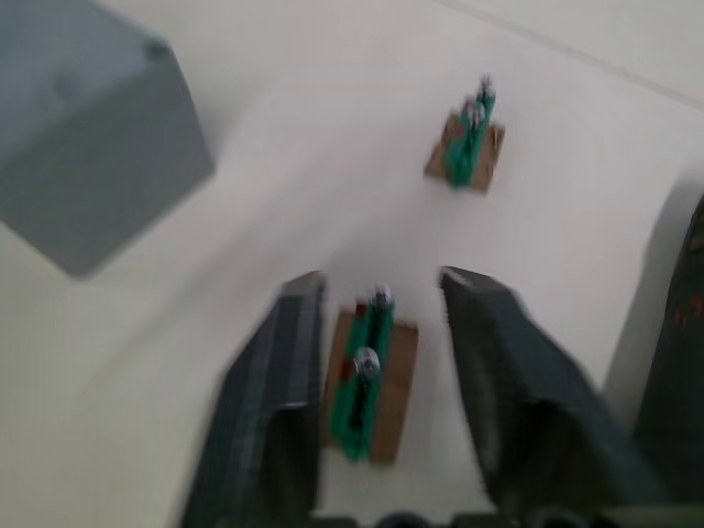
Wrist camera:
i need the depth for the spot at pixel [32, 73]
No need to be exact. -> 12 centimetres
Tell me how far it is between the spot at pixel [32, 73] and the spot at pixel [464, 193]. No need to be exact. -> 14 centimetres
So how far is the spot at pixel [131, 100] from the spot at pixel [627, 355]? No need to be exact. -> 17 centimetres
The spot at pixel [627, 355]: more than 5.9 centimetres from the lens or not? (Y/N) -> Y
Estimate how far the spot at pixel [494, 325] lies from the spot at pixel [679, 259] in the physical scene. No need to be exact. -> 12 centimetres
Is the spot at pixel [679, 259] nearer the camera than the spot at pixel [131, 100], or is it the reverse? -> the spot at pixel [131, 100]
